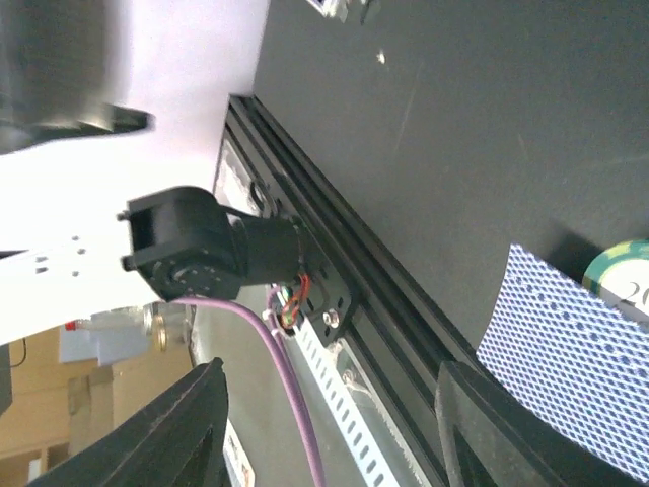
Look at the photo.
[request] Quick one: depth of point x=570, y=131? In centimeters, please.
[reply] Along the camera's viewing axis, point x=570, y=131 is 18cm out.
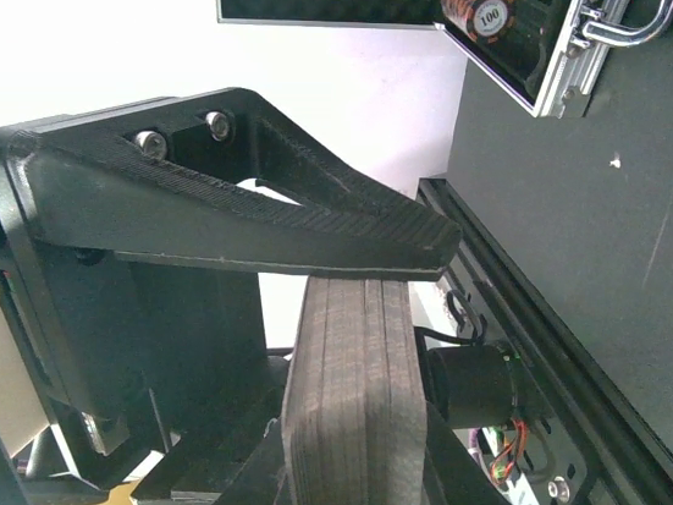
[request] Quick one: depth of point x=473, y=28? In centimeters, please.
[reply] Along the camera's viewing axis, point x=473, y=28 is 37cm out.
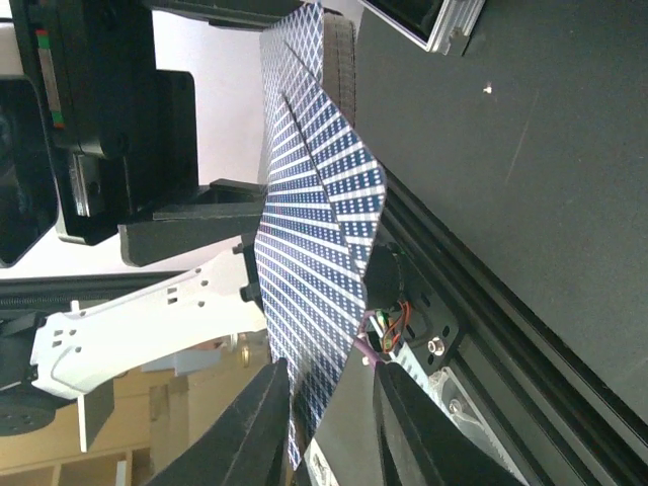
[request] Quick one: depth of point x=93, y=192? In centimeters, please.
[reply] Along the camera's viewing axis, point x=93, y=192 is 15cm out.
